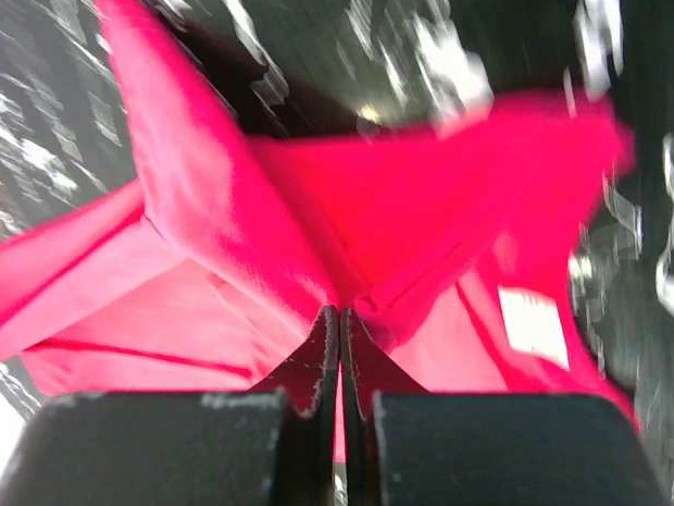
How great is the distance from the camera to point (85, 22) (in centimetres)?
24.1

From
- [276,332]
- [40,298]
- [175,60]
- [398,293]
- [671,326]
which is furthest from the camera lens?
[40,298]

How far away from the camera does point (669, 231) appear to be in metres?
0.167

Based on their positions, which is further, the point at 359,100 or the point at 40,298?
the point at 40,298

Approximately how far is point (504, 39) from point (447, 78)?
25mm

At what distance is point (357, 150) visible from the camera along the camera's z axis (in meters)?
0.208

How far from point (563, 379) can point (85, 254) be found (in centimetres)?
32.7

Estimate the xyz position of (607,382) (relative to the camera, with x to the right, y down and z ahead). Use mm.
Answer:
(138, 66, 212)

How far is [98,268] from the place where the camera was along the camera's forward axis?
32.1 cm

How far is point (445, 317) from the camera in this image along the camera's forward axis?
229 millimetres

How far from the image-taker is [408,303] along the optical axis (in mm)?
160

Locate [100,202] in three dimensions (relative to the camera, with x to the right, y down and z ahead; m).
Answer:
(-0.167, -0.035, 0.302)

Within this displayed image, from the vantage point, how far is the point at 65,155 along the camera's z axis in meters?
0.310

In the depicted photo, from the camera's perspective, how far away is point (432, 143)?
19.0cm

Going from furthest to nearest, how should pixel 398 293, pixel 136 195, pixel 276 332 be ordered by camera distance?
pixel 276 332 → pixel 136 195 → pixel 398 293

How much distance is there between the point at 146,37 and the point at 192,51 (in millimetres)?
22

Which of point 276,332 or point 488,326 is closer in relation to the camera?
point 488,326

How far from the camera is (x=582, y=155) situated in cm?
16.5

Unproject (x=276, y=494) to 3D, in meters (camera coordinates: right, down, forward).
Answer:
(-0.005, 0.021, 0.036)

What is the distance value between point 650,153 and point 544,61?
53 mm

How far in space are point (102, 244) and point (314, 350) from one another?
26.5cm

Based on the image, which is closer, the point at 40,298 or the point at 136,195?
the point at 136,195

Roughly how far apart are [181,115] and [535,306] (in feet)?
0.648
